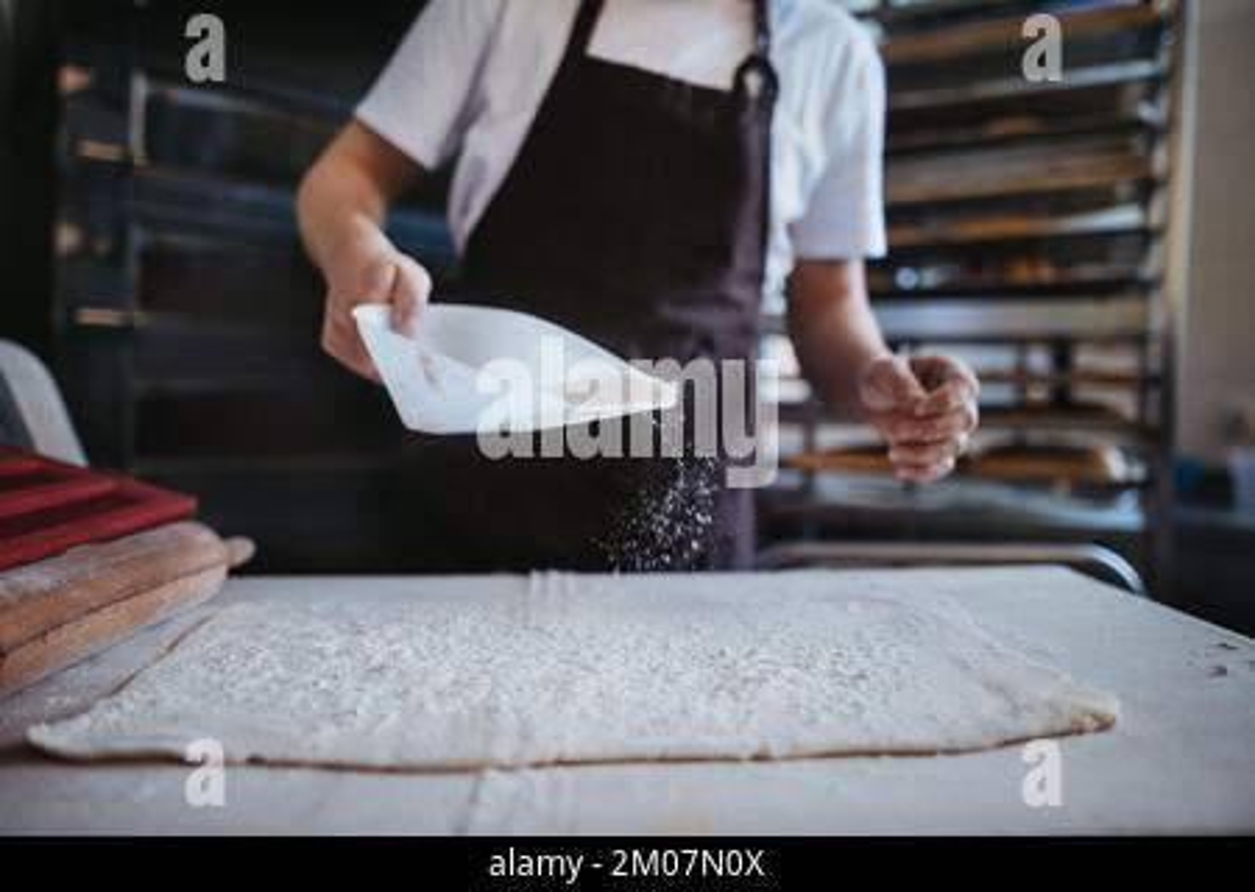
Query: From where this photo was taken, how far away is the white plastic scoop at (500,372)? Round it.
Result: 37 in
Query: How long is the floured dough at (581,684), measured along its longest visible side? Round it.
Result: 27 in
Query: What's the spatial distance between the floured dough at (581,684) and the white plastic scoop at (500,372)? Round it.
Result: 10 in
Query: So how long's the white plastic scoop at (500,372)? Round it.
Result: 9 in
